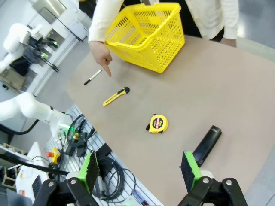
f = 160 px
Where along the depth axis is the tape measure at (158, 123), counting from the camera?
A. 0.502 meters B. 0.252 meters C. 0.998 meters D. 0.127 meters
A
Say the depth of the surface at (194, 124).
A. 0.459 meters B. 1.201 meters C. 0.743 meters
A
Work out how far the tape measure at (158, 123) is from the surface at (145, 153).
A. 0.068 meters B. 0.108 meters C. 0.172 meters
B
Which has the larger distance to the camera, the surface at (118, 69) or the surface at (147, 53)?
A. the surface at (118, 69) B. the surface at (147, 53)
A
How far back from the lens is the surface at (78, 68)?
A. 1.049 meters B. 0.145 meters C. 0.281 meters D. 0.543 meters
A
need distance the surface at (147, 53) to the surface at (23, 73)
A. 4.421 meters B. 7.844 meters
A
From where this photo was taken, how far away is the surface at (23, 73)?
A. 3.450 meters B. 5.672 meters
A
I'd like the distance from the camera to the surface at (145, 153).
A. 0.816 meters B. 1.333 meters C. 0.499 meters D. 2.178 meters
C
